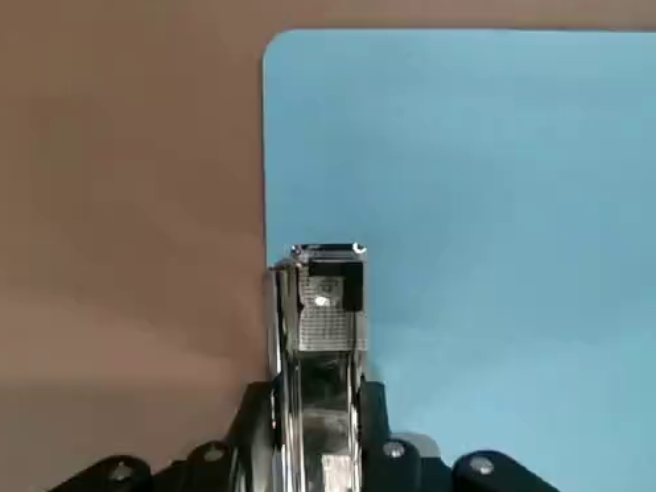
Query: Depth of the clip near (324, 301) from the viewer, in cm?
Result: Roughly 14.7 cm
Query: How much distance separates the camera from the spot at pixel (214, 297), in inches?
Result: Roughly 6.0 in
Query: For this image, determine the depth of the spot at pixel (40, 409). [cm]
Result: Roughly 15.8 cm
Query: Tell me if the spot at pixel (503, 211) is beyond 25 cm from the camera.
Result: No
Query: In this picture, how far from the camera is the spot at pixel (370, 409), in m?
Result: Roughly 0.133 m
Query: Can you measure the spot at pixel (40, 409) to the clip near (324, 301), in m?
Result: Roughly 0.092 m
